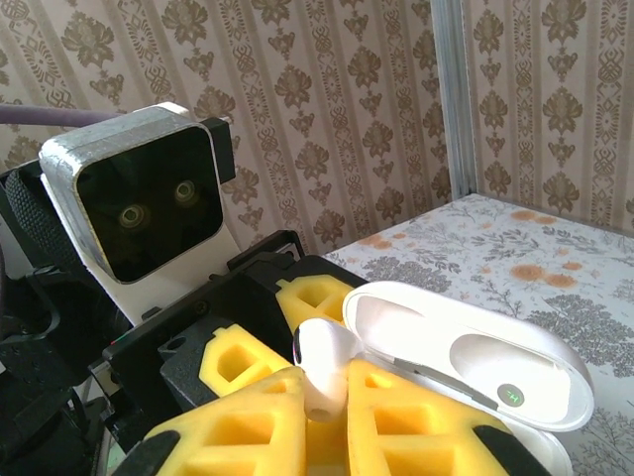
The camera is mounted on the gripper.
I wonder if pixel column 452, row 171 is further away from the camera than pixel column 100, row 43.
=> yes
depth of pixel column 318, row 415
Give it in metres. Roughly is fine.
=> 0.08
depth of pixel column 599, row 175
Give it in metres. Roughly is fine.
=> 0.58
